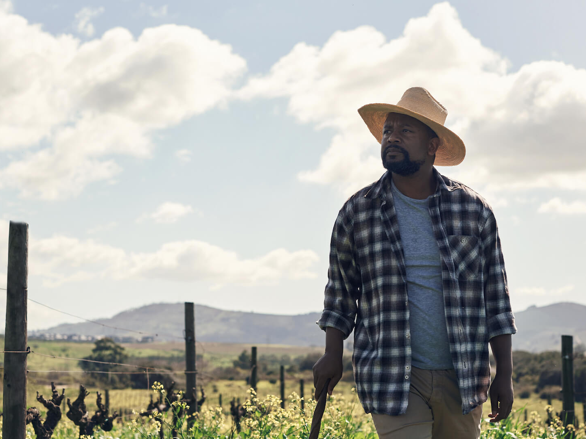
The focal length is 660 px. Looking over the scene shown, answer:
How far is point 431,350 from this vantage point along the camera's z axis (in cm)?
350

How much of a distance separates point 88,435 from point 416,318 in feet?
17.0

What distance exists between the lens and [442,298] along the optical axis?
3554 millimetres

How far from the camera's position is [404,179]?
3880mm

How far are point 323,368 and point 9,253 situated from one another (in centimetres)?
357

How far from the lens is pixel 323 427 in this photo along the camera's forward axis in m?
6.47

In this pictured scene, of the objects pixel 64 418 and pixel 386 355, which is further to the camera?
pixel 64 418

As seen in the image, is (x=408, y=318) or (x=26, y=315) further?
(x=26, y=315)

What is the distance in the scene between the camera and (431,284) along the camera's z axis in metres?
3.57

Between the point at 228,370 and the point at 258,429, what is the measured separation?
68356mm

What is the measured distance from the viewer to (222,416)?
7.14 metres

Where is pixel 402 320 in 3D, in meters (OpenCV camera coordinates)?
(0.57, 0.53, 3.46)

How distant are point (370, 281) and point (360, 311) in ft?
0.70

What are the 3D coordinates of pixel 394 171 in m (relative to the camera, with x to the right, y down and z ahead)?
(0.58, -0.28, 3.82)

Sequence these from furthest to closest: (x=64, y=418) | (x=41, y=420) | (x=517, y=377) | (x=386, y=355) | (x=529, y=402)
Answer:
1. (x=517, y=377)
2. (x=529, y=402)
3. (x=64, y=418)
4. (x=41, y=420)
5. (x=386, y=355)

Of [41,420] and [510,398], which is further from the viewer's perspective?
[41,420]

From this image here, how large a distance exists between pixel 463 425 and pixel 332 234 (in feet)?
4.20

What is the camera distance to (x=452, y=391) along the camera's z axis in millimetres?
3495

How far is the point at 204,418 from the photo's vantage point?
7.13 m

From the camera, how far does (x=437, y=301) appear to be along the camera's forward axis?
355cm

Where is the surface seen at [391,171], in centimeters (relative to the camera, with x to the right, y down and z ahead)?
(57, -28, 387)

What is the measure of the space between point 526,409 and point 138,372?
24.4 meters

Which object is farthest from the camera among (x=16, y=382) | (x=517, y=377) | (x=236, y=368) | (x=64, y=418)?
(x=236, y=368)
